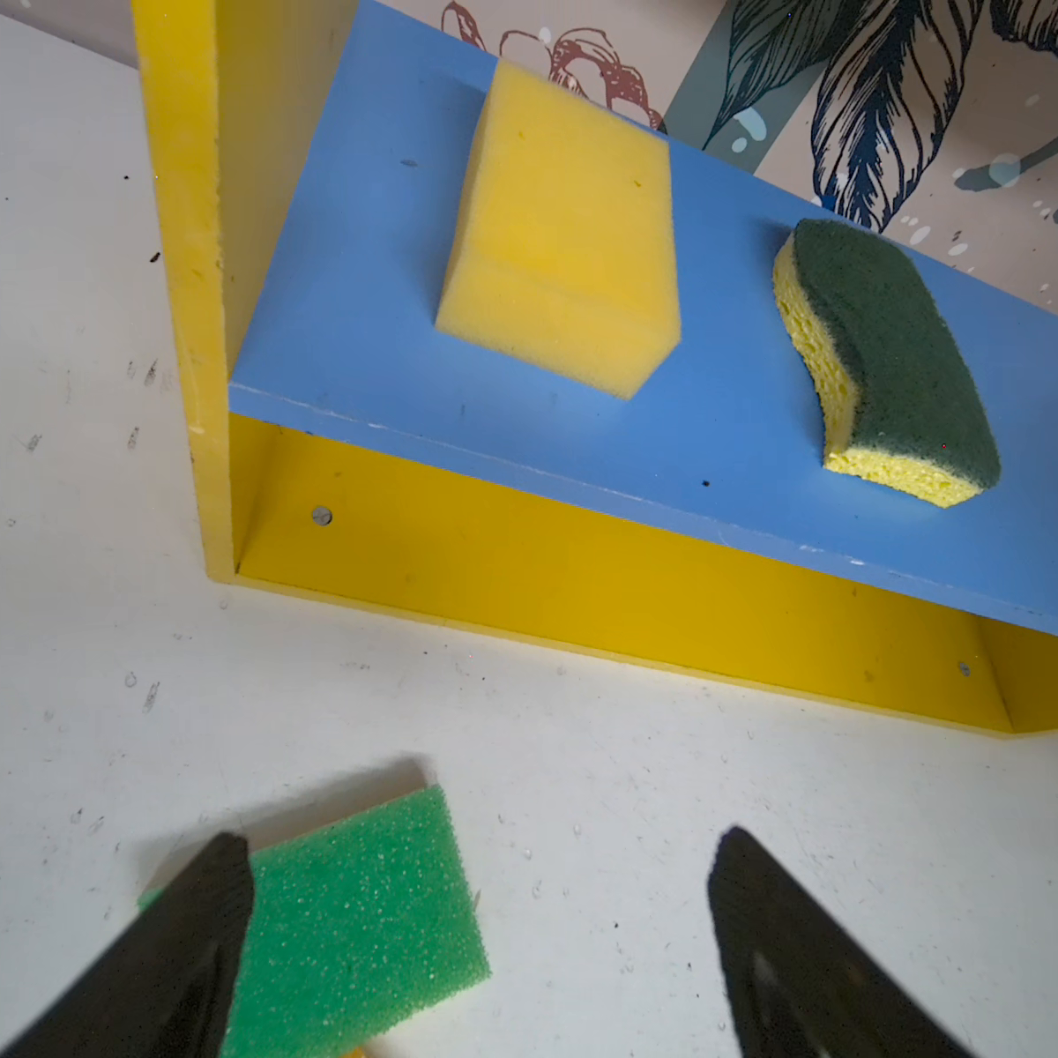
Starting your eye at the green-topped sponge at column 871, row 336 in the image and moving it to the green sponge at column 366, row 931, does your gaze move right or left?
=> left
Viewing this image upside down (turned, not mirrored), which side of the green-topped sponge at column 871, row 336 is the green sponge at column 366, row 931 on, left or right?
=> right
